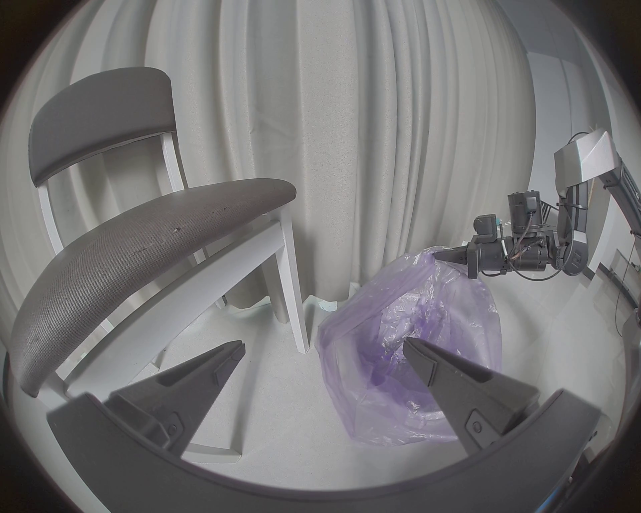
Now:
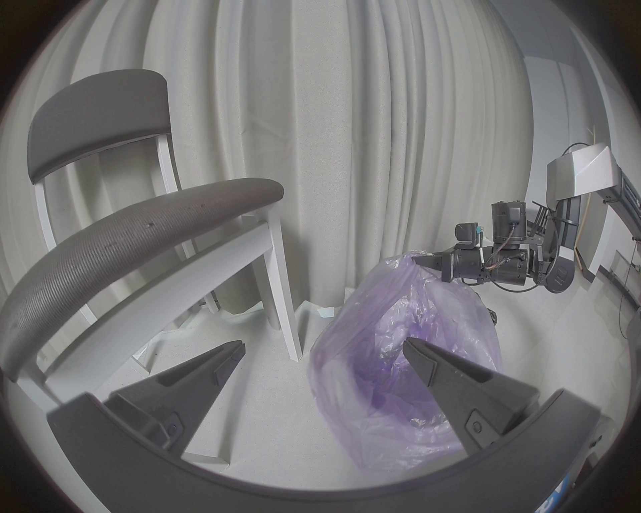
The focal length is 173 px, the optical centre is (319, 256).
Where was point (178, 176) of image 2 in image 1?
[185, 175]
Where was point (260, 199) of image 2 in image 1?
[276, 200]
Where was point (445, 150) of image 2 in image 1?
[448, 147]
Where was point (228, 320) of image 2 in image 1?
[235, 315]
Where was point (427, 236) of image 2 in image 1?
[430, 232]
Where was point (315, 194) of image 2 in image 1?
[322, 191]
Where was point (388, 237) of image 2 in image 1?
[391, 233]
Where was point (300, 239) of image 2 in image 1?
[306, 236]
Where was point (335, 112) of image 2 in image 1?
[341, 111]
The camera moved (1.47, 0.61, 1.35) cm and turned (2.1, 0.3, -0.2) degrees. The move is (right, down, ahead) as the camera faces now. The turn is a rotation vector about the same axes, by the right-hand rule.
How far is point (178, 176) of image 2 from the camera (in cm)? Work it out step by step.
Match in image 1: (185, 175)
Lens distortion: too large to triangulate
Depth ≈ 34.4 cm
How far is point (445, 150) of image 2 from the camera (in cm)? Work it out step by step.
Match in image 1: (448, 147)
Lens distortion: too large to triangulate
Depth ≈ 53.8 cm
